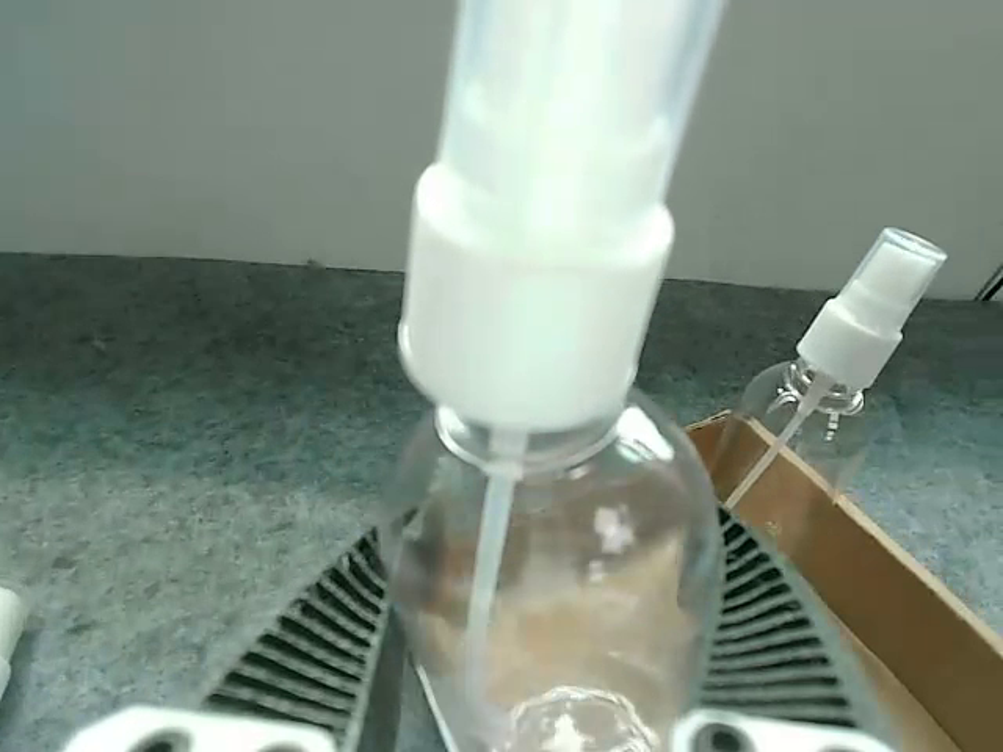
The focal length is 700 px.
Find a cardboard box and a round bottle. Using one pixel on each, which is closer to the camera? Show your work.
Cardboard box: at (931, 658), depth ≈ 23.1 cm
Round bottle: at (583, 661), depth ≈ 9.1 cm
Depths: 9.1 < 23.1
Closer to the camera: round bottle
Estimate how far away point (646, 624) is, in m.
0.089
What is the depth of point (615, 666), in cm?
9.1
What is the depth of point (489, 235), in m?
0.068
